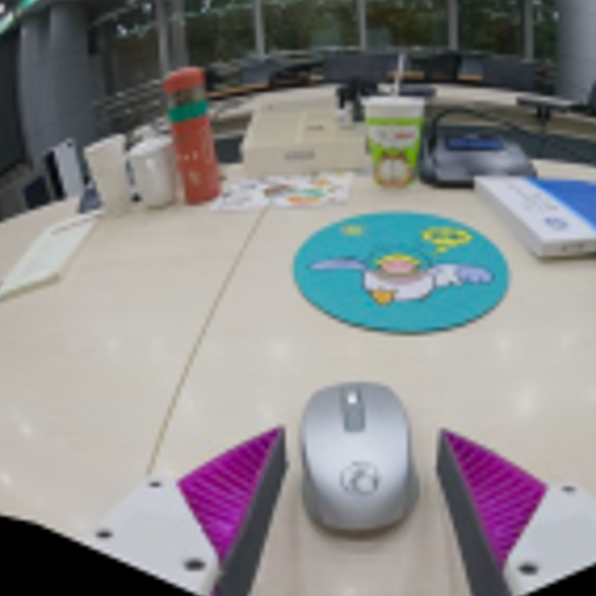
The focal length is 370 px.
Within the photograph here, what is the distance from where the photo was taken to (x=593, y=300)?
0.875ft

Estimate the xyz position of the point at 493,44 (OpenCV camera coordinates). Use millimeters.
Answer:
(2599, -3701, 3749)

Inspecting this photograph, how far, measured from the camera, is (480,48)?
12.590ft

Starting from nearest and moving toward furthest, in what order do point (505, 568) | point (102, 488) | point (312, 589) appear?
1. point (505, 568)
2. point (312, 589)
3. point (102, 488)

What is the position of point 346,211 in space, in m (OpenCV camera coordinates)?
(0.062, -0.114, 0.475)

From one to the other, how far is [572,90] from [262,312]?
4213 mm

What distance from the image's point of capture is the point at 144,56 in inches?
161.90

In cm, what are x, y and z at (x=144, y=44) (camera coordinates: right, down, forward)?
(-244.0, -361.0, 398.9)

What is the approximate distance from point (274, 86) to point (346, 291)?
2.738m

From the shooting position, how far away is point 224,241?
452mm

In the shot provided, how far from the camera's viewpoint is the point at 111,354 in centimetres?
30.8

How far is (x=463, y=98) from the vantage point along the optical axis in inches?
55.00

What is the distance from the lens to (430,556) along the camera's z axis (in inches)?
5.65

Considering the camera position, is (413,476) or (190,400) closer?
(413,476)

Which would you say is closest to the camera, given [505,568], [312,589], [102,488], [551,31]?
[505,568]

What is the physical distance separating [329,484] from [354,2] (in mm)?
5467

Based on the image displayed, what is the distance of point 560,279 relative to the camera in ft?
0.985

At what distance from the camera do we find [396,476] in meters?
0.159

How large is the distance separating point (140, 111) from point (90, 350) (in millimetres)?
5526

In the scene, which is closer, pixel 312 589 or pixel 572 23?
pixel 312 589

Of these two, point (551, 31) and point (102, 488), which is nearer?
point (102, 488)

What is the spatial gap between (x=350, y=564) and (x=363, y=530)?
0.021m

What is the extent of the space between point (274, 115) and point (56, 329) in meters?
0.550
